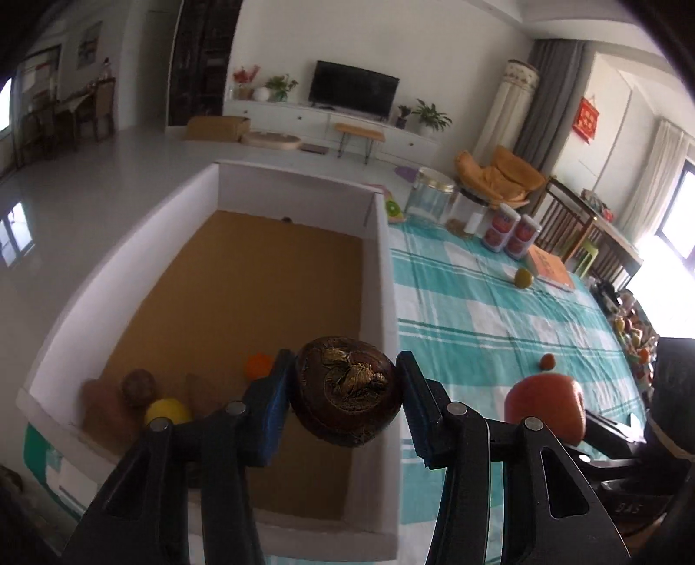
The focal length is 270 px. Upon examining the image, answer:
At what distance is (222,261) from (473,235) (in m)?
0.58

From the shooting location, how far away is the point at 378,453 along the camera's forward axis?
0.16 metres

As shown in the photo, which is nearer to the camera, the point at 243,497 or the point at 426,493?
the point at 243,497

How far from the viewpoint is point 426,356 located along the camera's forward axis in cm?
34.5

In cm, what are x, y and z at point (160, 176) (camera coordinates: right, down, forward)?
(-143.9, -86.9, 160.5)

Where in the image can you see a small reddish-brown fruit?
(547, 361)

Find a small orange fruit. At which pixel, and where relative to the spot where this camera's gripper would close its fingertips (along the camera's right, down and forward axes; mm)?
[258, 365], offset (-86, 43, 122)

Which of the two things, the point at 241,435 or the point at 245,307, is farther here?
the point at 245,307

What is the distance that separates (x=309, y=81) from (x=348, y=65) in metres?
0.43

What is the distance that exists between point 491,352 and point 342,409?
37.3 centimetres

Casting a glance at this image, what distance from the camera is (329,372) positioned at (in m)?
0.10

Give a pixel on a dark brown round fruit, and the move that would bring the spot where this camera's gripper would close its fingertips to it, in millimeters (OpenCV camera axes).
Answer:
[345, 389], offset (1, 3, -34)

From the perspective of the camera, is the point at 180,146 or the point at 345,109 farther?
the point at 345,109

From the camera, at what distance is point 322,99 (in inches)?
90.03

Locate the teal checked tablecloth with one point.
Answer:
(499, 313)

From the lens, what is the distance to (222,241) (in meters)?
0.40

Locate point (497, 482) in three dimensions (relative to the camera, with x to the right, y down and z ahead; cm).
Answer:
(18.7, 23.7, 22.3)

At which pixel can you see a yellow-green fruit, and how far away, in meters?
(524, 278), 0.517 meters

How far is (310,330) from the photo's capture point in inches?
12.82

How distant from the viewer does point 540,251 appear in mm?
671

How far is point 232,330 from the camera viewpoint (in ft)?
0.97

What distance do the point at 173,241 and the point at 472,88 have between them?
10.376 ft

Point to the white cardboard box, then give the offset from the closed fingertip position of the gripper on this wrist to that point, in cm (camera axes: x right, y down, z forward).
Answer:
(385, 278), offset (4.3, -4.5, 14.7)
